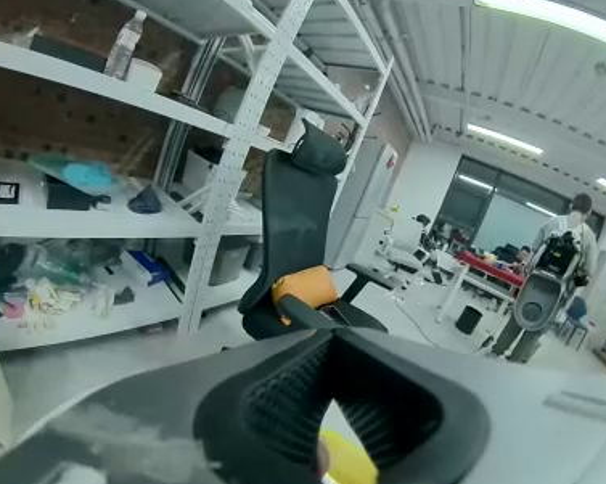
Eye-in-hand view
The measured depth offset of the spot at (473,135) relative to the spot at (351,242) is 96 cm.
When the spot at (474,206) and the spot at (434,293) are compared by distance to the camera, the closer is the spot at (434,293).
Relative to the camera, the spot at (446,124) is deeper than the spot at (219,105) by 238 cm.
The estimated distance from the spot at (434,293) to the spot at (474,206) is 220 cm.
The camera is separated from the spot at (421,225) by 283 cm.
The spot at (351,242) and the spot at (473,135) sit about 331 cm from each other.
